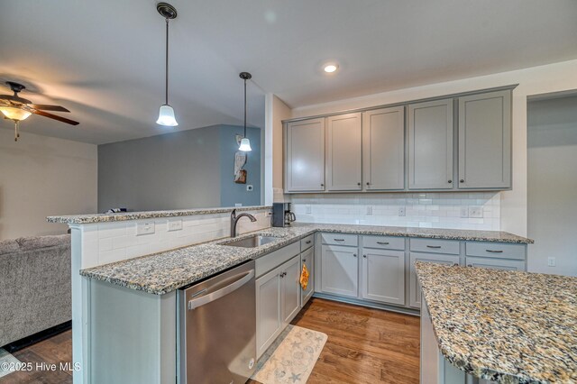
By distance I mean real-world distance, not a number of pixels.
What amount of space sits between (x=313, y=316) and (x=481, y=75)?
10.7ft

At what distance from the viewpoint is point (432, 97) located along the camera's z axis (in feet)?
8.37

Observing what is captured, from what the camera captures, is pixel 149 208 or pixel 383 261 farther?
pixel 149 208

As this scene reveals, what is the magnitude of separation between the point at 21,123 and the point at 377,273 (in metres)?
6.50

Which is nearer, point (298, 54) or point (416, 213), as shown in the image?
point (298, 54)

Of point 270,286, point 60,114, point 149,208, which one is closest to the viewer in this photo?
point 270,286

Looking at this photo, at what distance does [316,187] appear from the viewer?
3.10m

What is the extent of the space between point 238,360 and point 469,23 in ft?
9.78

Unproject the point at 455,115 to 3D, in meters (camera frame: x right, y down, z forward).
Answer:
(1.80, -0.82, 2.48)

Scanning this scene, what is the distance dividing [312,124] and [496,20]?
6.26 feet

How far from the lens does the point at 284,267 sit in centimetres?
205

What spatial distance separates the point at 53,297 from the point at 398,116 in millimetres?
3949

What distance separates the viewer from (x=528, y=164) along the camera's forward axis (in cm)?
324

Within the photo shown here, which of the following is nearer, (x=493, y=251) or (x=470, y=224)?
(x=493, y=251)

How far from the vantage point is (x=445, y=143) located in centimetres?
252

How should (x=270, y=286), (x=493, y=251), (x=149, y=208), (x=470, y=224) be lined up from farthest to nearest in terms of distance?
(x=149, y=208) > (x=470, y=224) > (x=493, y=251) > (x=270, y=286)

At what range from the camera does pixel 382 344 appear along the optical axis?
1.97 m

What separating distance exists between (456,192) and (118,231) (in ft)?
10.9

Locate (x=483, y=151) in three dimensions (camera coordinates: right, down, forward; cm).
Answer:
(202, -42, 238)

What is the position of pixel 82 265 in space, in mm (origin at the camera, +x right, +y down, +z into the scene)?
(-1105, 394, 1234)

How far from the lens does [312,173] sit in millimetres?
3133

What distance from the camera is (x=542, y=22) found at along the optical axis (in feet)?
5.98

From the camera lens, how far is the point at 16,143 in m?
4.71
